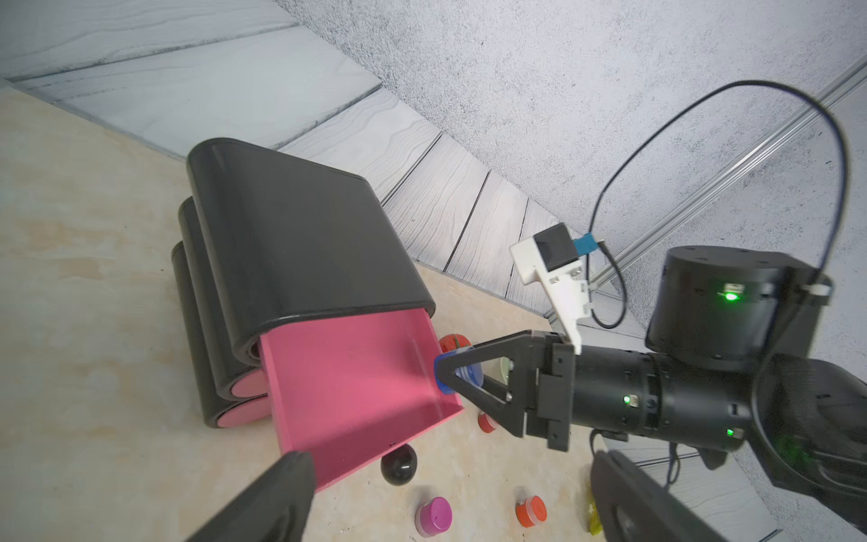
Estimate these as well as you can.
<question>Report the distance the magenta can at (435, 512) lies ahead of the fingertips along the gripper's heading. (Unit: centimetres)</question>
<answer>Roughly 13.5 centimetres</answer>
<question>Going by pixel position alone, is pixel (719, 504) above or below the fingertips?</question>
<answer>Below</answer>
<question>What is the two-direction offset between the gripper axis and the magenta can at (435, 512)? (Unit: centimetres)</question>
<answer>0.8 centimetres left, 28.4 centimetres down</answer>
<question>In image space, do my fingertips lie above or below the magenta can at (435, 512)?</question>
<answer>Above</answer>
